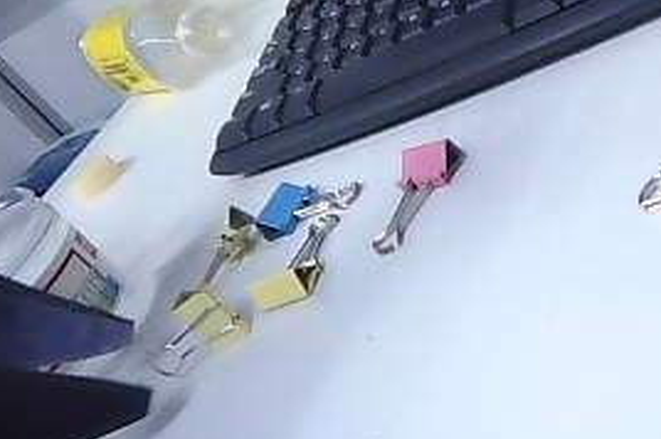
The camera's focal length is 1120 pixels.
the bottle at pixel (151,45), width
In metres, please. Roughly is fine. Return JSON.
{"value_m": 0.07}
Work out how far the bottle at pixel (151,45) is from the camera's viewpoint. In metres, please. Roughly is fine. Return JSON.
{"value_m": 0.74}
